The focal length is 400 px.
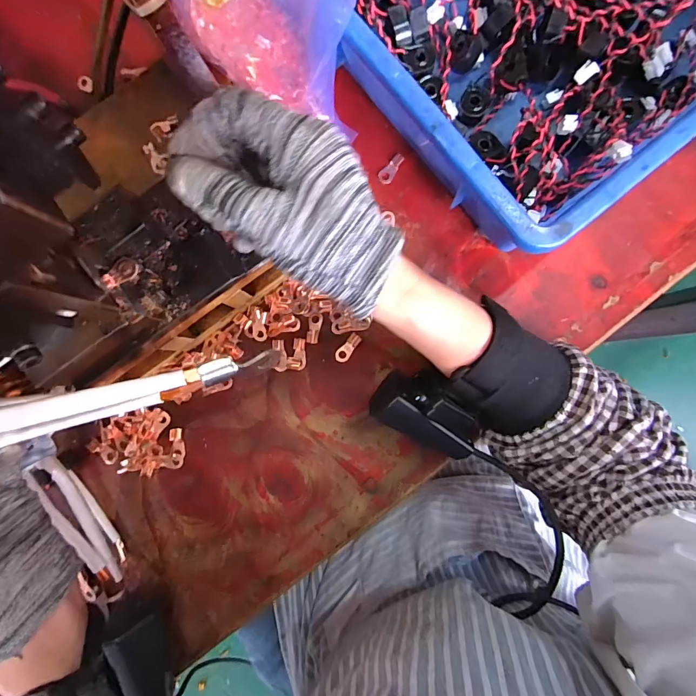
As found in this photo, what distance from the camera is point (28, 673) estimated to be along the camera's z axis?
23.5 cm

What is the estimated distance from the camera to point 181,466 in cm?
32.4

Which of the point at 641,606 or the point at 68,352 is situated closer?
the point at 641,606

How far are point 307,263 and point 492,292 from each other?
185 mm

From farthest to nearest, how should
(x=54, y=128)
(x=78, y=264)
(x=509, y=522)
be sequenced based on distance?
(x=509, y=522)
(x=78, y=264)
(x=54, y=128)

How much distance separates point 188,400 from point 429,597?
270 millimetres

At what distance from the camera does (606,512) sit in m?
0.239

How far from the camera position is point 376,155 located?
33.0 cm

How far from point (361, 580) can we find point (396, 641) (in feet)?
0.205

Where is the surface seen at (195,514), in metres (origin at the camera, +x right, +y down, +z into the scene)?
(-0.122, 0.133, 0.323)

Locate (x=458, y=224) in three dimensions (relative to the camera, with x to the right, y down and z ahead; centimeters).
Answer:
(8.9, -10.0, 32.7)

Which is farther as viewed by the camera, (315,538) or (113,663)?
(315,538)

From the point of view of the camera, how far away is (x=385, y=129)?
1.087ft

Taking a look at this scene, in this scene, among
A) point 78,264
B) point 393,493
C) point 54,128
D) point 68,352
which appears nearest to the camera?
point 54,128

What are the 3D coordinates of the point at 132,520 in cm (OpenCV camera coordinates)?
(-17.3, 13.8, 32.5)

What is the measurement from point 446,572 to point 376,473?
141mm

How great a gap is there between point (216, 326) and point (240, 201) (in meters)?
0.153

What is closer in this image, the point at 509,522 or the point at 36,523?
the point at 36,523

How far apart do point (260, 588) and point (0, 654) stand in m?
0.155

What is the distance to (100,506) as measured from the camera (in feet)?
1.060

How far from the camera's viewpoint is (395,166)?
32.6cm

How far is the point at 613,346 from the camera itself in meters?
1.098

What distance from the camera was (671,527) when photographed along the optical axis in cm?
20.9
